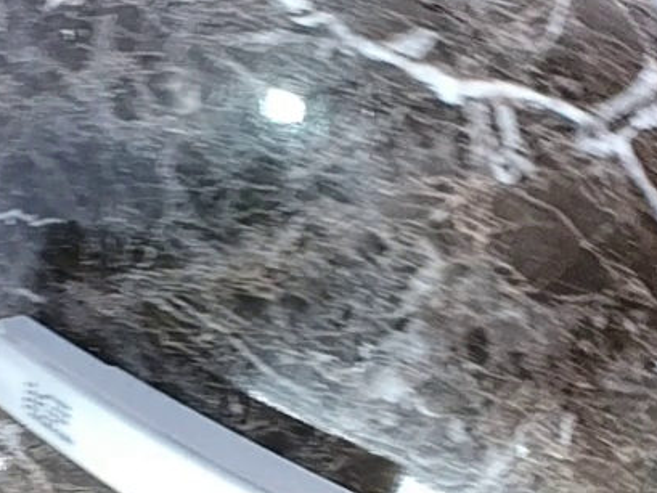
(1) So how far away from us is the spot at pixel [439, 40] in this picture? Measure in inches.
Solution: Somewhere near 5.7 inches.
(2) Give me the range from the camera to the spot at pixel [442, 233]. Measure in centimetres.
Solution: The camera is 14.6 centimetres from the spot at pixel [442, 233].
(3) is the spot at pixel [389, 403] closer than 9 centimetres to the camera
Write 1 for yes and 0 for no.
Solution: 0
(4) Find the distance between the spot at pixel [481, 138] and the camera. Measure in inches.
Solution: Roughly 5.6 inches.
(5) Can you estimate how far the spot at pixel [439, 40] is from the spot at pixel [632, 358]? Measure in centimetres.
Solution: About 9.9 centimetres.
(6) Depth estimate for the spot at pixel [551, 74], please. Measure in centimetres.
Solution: It's roughly 13.3 centimetres from the lens.
